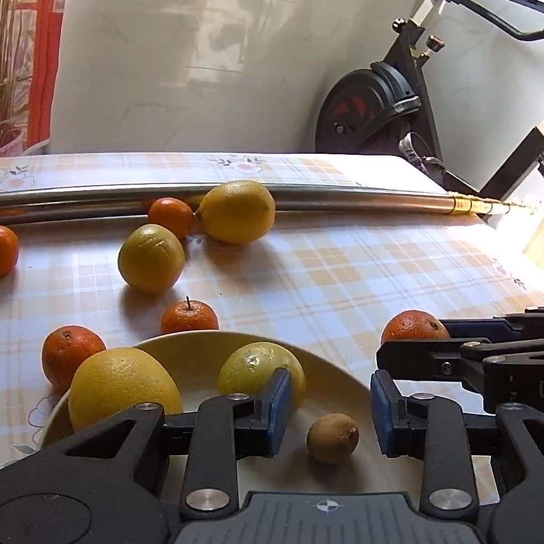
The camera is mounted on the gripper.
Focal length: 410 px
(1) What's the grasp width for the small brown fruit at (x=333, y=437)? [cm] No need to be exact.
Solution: 3 centimetres
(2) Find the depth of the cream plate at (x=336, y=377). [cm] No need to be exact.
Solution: 24 centimetres
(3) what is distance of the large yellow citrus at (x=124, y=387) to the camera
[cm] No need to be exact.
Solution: 15 centimetres
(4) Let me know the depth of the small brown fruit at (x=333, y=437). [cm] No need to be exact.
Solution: 20 centimetres
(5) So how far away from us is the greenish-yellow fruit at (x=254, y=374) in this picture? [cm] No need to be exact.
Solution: 20 centimetres
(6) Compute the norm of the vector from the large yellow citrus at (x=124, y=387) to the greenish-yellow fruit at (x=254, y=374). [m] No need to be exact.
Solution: 0.07 metres
